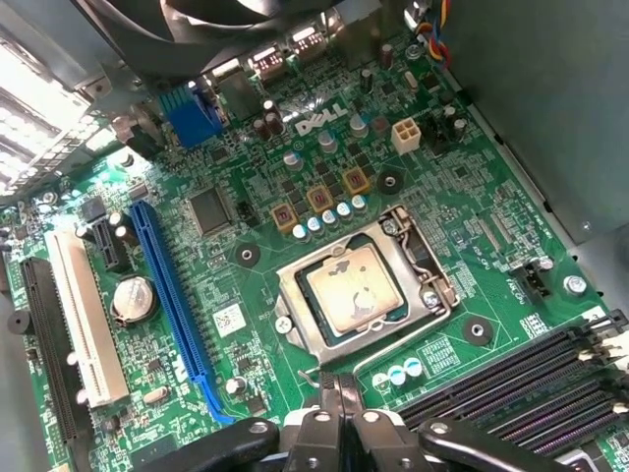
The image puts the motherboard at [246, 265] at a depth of 183 millimetres.
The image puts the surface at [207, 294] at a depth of 182 millimetres.
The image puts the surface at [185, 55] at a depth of 143 millimetres.
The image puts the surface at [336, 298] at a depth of 167 millimetres.
